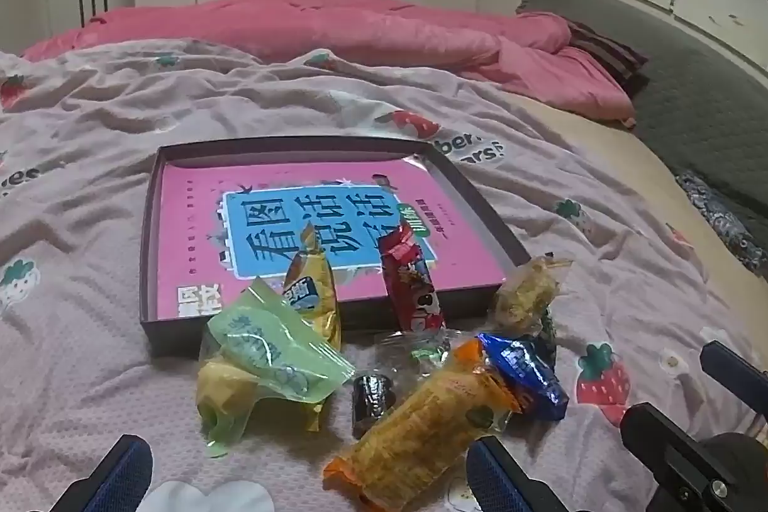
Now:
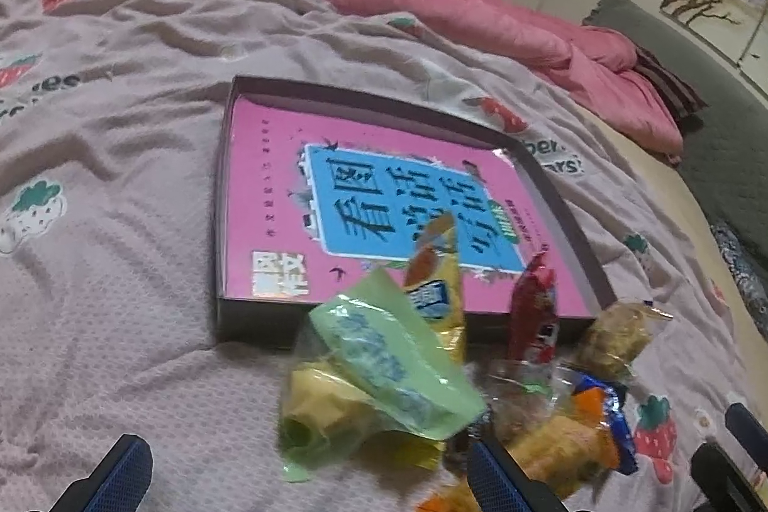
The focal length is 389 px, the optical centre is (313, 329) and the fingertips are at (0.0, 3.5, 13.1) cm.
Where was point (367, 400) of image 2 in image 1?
[251, 379]
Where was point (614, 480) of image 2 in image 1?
[557, 434]
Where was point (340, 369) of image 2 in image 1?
[229, 358]
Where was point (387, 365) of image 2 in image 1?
[264, 350]
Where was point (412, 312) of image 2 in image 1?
[287, 307]
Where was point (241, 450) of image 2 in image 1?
[173, 435]
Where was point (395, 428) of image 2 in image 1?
[274, 396]
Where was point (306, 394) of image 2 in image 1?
[206, 380]
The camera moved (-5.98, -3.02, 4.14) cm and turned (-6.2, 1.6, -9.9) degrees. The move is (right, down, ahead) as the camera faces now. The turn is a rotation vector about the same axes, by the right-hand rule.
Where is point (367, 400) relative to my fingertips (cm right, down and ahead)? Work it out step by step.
Same point in image 1: (251, 379)
Lens distortion: small
Corrected for the turn = (251, 379) rotated by (6.2, -1.6, 9.9) degrees = (236, 325)
Shift in x = 236 - 367 = -131 px
Pixels from centre = 236 - 313 = -77 px
Depth = (focal length * move right - pixels from centre * move ahead) / shift = (389 * (-5.98) - (-77) * 4.14) / (-131) = (-2326.22 - (-318.78)) / (-131) = -2007.44 / (-131) = 15.3 cm
Right of the camera = (x - centre x) * depth / focal length = (367 - 313) * 15.3 / 389 = 2.1 cm
Down from the camera = (y - centre y) * depth / focal length = (400 - 329) * 15.3 / 389 = 2.8 cm
Offset = (right, down, depth) - fingertips = (2.1, 2.8, 15.3) - (0.0, 3.5, 13.1) = (2.1, -0.7, 2.2) cm
If I closed now, would that point be between the fingertips? no
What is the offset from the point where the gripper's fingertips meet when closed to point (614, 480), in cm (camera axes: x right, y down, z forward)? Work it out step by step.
Same point in image 1: (557, 434)
Lens distortion: too large to triangulate
Depth ≈ 19.5 cm
Right of the camera ≈ 21.0 cm
Down from the camera ≈ 10.6 cm
Offset = (right, down, depth) - fingertips = (21.0, 10.6, 19.5) - (0.0, 3.5, 13.1) = (21.0, 7.1, 6.4) cm
If I closed now, would that point be between the fingertips? no
